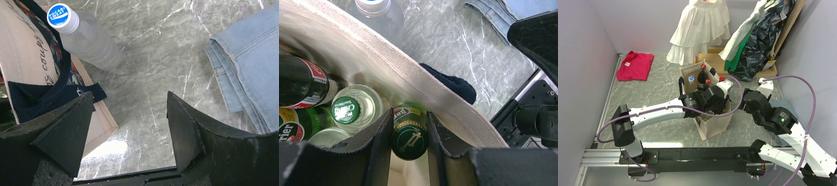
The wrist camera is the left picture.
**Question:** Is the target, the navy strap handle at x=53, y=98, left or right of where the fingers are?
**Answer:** left

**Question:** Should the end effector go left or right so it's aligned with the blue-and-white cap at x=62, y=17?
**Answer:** left

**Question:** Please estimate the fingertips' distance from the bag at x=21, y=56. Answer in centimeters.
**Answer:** 11.9

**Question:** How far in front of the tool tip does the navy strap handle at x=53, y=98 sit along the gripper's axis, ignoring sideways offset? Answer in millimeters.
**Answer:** 21

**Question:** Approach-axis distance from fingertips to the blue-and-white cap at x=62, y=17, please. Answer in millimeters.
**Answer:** 96

